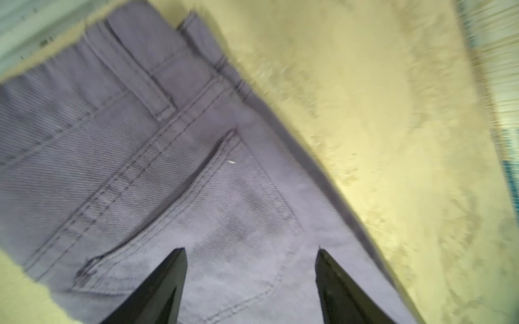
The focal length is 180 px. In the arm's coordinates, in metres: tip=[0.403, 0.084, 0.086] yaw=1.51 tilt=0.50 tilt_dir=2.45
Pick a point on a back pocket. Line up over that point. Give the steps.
Back pocket: at (233, 213)
Spot straight below the gripper: (229, 223)
Error right in the picture ≈ 0.004 m
Error up in the picture ≈ 0.006 m
Picture right, in the arm's axes = (cos(yaw), sin(yaw)) = (cos(1.51), sin(1.51)) = (0.061, 0.998)
Picture up, in the arm's axes = (-sin(yaw), cos(yaw)) = (-0.998, 0.061)
Move = error right × picture right + error up × picture up = 0.004 × (0.061, 0.998) + 0.006 × (-0.998, 0.061) = (-0.006, 0.004) m
New position = tip + move = (0.403, 0.084) + (-0.006, 0.004) = (0.397, 0.088) m
Distance to move = √((-0.006)² + 0.004²) = 0.007 m
Lined up before moving (within 0.02 m)? 0.007 < 0.02, so yes
